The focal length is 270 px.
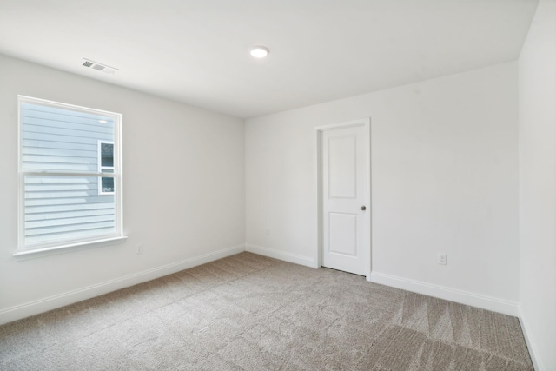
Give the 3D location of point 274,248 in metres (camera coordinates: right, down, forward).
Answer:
(-0.07, 1.06, 4.49)

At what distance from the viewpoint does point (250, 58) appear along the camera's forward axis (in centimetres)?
250

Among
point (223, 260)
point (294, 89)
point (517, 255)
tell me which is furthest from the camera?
point (223, 260)

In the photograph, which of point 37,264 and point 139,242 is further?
point 139,242

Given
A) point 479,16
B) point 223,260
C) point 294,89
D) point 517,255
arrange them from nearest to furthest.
point 479,16
point 517,255
point 294,89
point 223,260

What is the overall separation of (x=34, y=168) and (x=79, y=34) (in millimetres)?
1441

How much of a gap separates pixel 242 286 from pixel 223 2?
9.56ft

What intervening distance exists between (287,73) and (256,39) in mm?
730

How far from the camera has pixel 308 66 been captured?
2670 millimetres

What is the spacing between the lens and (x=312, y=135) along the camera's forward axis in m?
3.99

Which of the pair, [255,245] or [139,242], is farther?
[255,245]

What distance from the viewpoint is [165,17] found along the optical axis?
1879 mm

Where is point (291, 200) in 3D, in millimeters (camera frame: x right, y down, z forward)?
(217, 238, 4270)

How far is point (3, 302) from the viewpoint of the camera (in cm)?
241

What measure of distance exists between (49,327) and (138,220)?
53.2 inches

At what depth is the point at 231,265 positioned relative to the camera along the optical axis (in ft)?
13.4

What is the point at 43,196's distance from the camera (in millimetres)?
2691

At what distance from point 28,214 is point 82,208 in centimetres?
45

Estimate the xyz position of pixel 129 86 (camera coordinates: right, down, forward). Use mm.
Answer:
(-1789, -1196, 3201)

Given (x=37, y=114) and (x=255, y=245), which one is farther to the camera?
(x=255, y=245)

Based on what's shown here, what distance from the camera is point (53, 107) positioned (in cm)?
275

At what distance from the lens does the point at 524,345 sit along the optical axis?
2.08 metres

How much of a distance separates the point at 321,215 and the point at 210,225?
1.78 m
